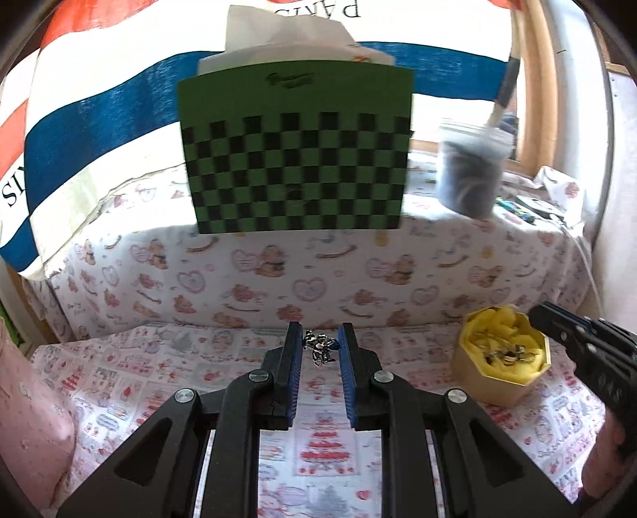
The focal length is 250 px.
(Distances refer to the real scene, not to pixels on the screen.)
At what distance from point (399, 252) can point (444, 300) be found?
0.101m

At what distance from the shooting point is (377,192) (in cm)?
17.8

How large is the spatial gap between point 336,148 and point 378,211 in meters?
0.060

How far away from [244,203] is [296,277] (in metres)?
0.097

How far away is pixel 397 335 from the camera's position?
27.5 cm

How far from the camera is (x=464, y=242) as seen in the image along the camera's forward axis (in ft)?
0.743

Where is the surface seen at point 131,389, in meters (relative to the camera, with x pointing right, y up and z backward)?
(-0.213, -0.142, -0.193)

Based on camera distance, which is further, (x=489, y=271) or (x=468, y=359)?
(x=489, y=271)

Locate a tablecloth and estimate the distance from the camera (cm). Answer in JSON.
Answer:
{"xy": [167, 371], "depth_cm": 22.1}

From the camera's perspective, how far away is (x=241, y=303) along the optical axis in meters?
0.264

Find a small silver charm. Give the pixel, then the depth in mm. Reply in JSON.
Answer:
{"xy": [319, 348], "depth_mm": 126}

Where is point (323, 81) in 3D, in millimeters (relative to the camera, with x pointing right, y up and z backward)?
(4, 122, -129)

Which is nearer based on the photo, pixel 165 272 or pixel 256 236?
pixel 256 236

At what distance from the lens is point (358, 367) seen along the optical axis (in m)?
0.084

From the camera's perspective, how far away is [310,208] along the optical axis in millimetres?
185

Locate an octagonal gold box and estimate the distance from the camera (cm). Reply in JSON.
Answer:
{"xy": [500, 385], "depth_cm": 16.3}

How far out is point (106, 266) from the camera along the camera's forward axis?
9.11 inches

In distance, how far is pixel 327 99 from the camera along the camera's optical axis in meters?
0.136

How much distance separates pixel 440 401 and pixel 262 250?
197mm

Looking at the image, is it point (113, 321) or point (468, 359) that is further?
point (113, 321)
